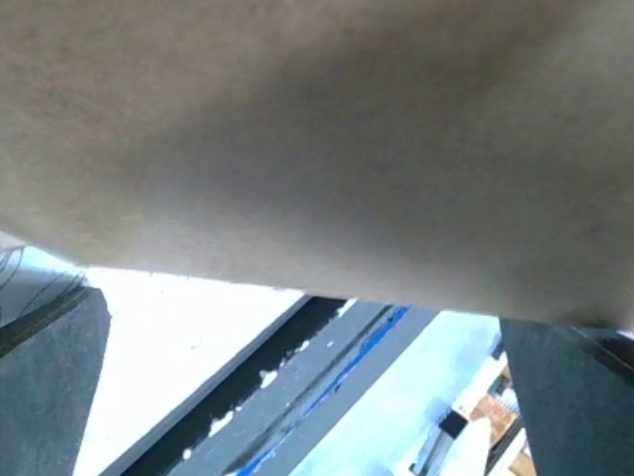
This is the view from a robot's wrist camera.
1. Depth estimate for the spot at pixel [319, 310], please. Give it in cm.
Approximately 28.1cm.
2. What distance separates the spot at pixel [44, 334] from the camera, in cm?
Approximately 11.5cm.
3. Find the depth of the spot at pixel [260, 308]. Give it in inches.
Approximately 9.0in.
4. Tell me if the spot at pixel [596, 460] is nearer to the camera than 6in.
Yes.
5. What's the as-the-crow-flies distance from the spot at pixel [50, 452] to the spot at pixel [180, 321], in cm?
Approximately 7.4cm.
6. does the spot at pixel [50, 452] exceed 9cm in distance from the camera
Yes.
